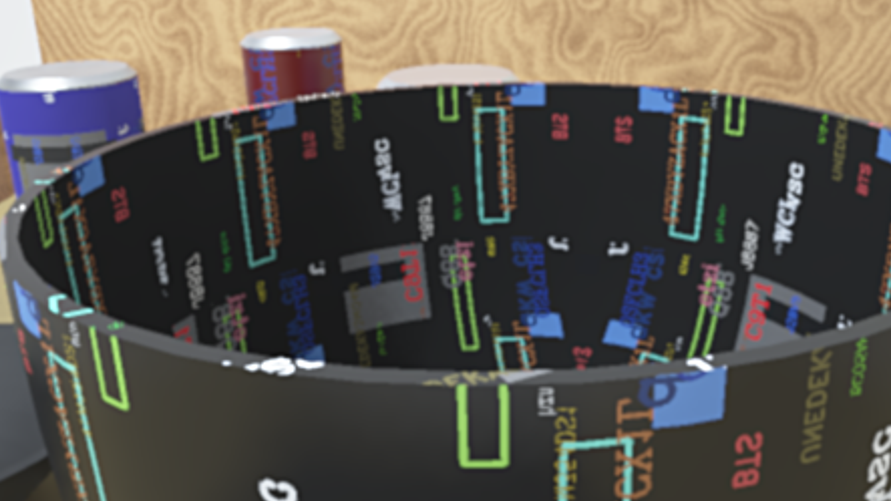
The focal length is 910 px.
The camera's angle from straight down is 69°.
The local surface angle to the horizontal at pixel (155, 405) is 90°.
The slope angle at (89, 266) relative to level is 88°.
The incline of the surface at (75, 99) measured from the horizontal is 90°.
